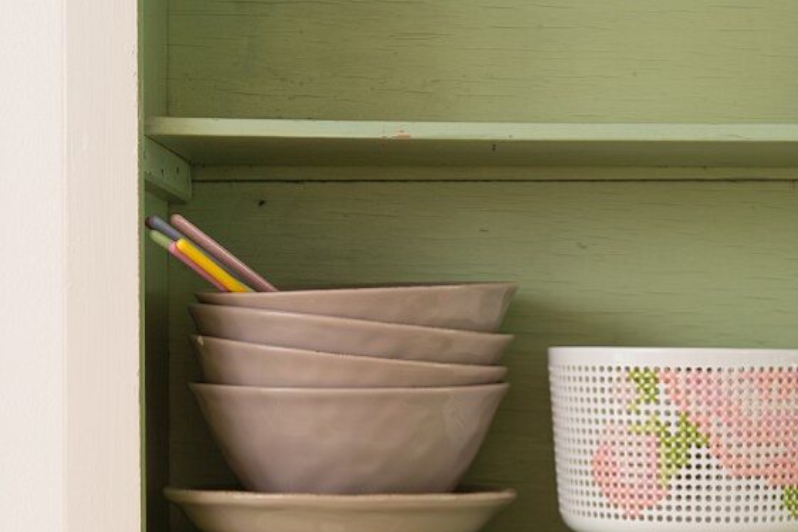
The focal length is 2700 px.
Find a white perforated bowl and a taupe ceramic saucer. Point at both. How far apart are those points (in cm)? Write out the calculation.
White perforated bowl: at (702, 451), depth ≈ 155.9 cm
Taupe ceramic saucer: at (340, 522), depth ≈ 157.6 cm
Gap across the image ≈ 21.5 cm
Depth gap = 157.6 - 155.9 = 1.7 cm
Straight-line distance = √(gap across the image² + depth gap²) = √(21.5² + 1.7²) = 21.6 cm
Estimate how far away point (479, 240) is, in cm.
173.5
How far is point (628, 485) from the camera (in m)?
1.575
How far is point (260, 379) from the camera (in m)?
1.584
